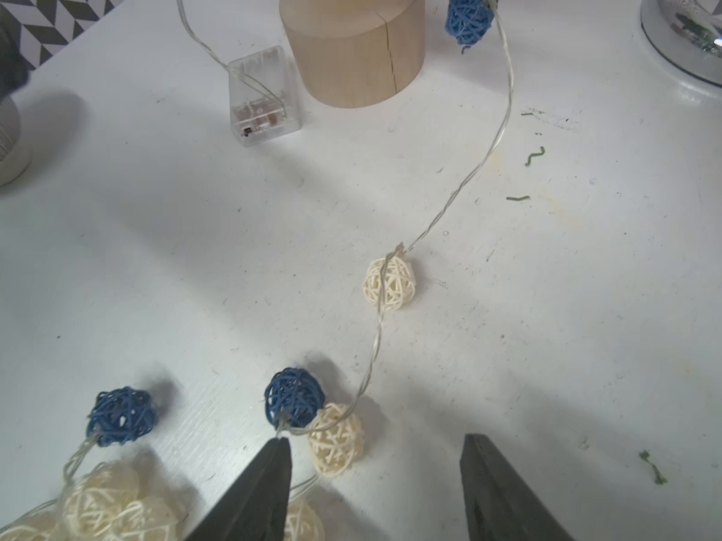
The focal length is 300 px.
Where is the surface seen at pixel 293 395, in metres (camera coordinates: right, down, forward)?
(-0.036, 0.061, 0.157)

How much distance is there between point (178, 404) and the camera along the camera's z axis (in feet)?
0.568

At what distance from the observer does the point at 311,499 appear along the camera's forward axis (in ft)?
0.491

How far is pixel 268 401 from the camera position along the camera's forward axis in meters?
0.159

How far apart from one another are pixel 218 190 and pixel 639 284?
28.0cm

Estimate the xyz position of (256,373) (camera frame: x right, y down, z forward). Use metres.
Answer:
(-0.063, 0.057, 0.176)

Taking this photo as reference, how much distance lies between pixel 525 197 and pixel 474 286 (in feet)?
0.228

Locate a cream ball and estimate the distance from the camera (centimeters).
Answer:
(337,442), 15.2 centimeters

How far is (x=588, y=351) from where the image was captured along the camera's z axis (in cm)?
16.5

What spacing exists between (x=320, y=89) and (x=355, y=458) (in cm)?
25.1

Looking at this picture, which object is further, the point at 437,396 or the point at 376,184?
the point at 376,184

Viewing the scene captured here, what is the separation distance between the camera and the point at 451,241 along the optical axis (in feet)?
0.648

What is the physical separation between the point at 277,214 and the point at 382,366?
12.5 centimetres

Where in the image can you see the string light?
[391,283]

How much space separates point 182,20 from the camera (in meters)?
0.346

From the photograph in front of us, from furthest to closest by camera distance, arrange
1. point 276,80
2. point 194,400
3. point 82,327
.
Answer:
1. point 276,80
2. point 82,327
3. point 194,400

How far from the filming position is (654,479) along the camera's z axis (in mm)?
143

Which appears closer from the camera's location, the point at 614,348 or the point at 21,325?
the point at 614,348

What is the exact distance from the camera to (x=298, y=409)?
0.155 m
